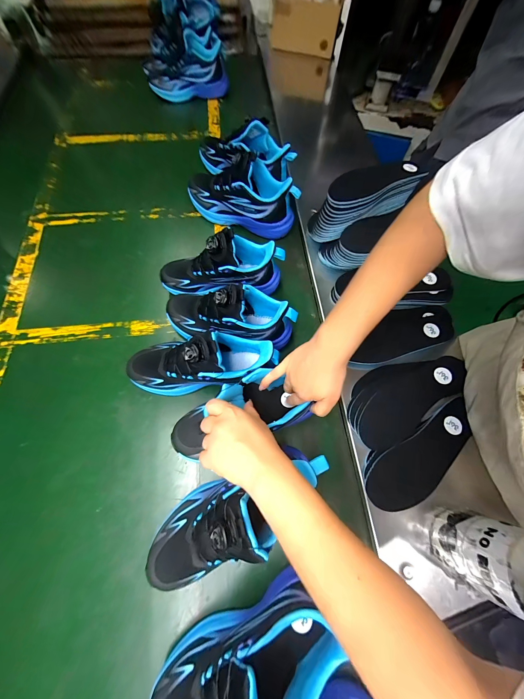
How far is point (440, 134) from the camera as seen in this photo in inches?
27.49

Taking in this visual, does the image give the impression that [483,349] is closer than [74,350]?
Yes

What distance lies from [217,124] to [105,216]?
1.567 feet

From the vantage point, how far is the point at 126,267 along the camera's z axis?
0.553 m

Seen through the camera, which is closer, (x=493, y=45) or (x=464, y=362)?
(x=464, y=362)

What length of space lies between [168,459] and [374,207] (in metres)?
0.586

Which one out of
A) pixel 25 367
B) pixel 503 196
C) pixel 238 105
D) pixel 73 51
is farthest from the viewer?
pixel 73 51

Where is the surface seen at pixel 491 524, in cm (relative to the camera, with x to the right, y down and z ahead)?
(26.0, 19.8, 28.7)

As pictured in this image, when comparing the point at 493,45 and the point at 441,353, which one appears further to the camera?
the point at 493,45

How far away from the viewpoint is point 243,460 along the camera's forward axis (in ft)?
0.830

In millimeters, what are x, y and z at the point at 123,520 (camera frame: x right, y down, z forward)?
(-201, 248, 368)

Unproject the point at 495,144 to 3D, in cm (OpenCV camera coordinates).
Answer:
(18.2, -16.0, 19.8)

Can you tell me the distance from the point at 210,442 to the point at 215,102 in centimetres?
106.6

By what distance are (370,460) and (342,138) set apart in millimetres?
1310

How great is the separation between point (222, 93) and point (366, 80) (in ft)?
2.166

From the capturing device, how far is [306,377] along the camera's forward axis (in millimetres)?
320

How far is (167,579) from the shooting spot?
0.305 meters

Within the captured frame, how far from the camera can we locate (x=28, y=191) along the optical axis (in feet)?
2.475

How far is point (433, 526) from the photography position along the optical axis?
0.352 meters

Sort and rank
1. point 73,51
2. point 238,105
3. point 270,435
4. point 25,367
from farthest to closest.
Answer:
point 73,51
point 238,105
point 25,367
point 270,435

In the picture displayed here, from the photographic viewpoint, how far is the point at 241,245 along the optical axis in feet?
1.550

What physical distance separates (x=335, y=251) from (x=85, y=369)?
0.505 metres

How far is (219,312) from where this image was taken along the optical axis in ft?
1.305
